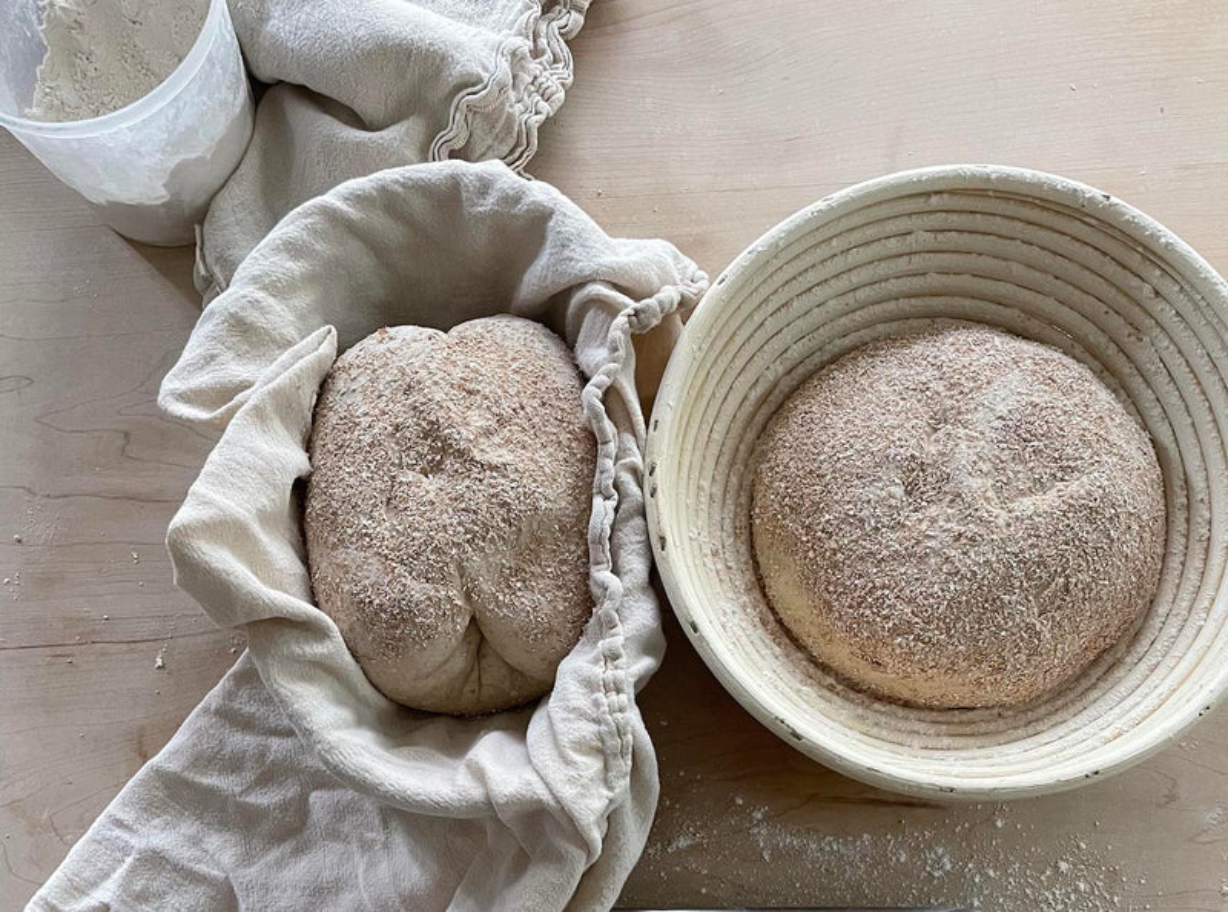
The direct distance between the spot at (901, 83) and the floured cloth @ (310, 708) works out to 38.1 cm.
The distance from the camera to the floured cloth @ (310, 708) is 60.7 cm.
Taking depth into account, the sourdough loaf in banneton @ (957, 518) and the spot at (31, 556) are 38.8 cm apart.
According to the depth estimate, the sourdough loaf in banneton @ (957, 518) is 63.6 cm from the camera.
